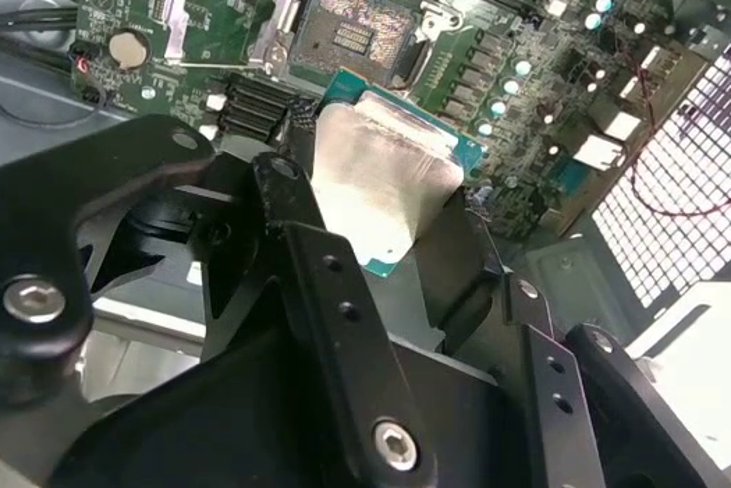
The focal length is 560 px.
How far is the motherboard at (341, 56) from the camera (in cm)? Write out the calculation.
Actual span: about 31.8 cm
Opposite edges: (75, 56), (678, 56)
Span in the image = 678 - 75 = 603 px
Distance = focal length * actual span / span in the image = 560 * 31.8 / 603 = 29.5 cm
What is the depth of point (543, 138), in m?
0.332
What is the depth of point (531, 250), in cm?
33.2
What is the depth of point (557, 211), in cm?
33.7
